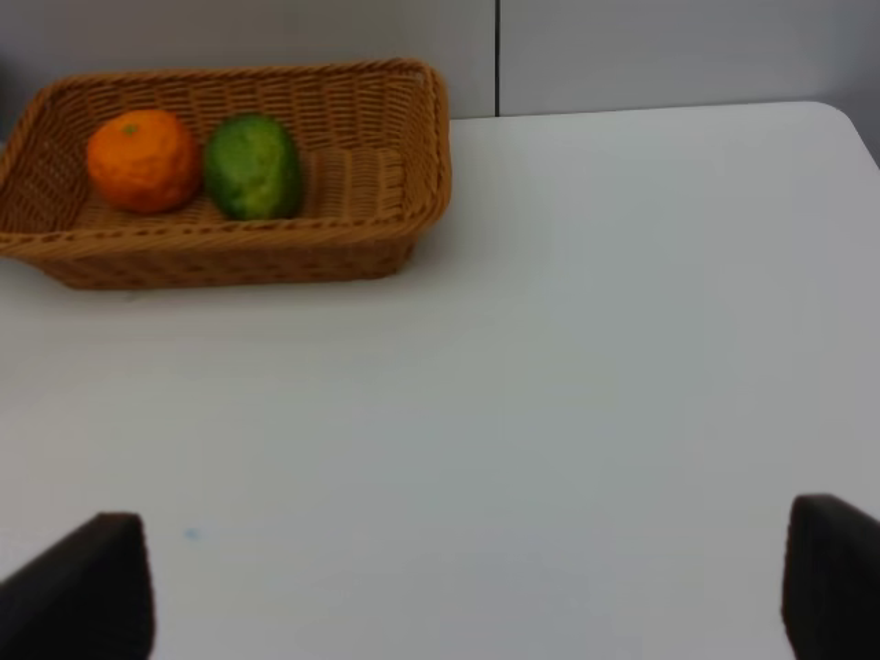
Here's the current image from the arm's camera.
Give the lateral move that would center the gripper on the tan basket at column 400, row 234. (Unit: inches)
1.0 inches left to line up with the tan basket at column 400, row 234.
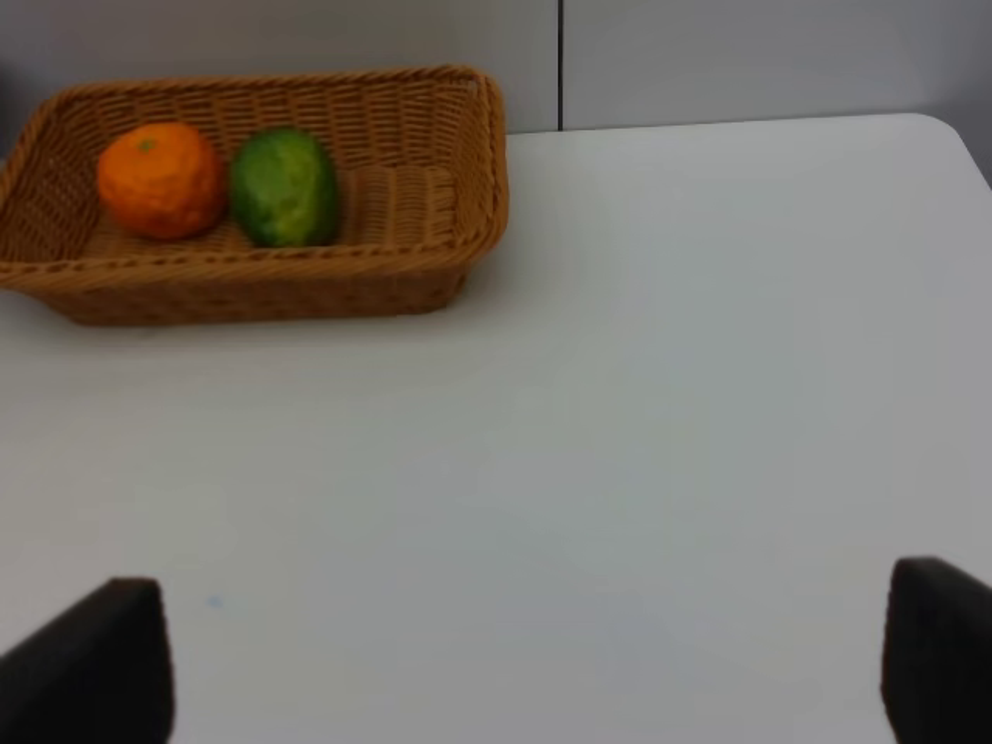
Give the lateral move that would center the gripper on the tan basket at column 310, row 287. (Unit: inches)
4.0 inches left to line up with the tan basket at column 310, row 287.
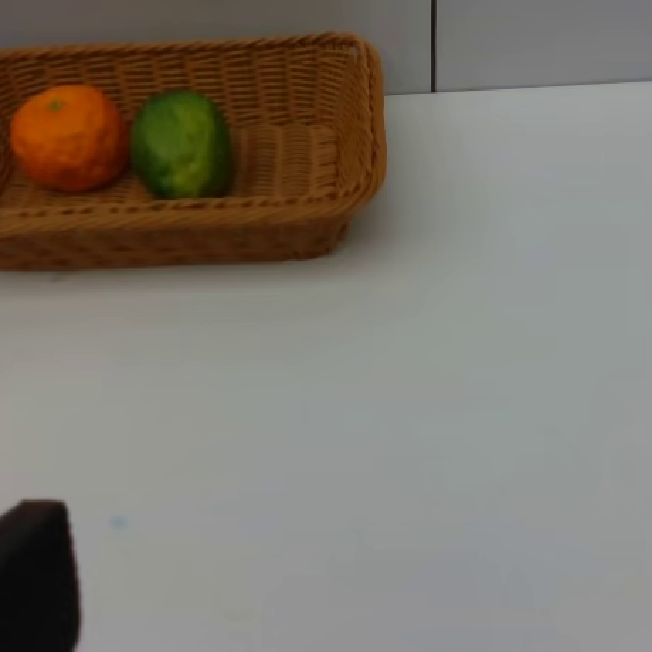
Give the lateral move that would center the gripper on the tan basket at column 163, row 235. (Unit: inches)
4.9 inches left to line up with the tan basket at column 163, row 235.
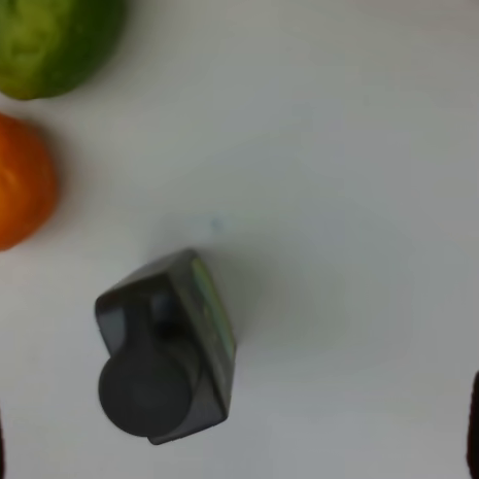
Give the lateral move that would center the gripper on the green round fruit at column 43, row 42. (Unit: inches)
3.0 inches left to line up with the green round fruit at column 43, row 42.
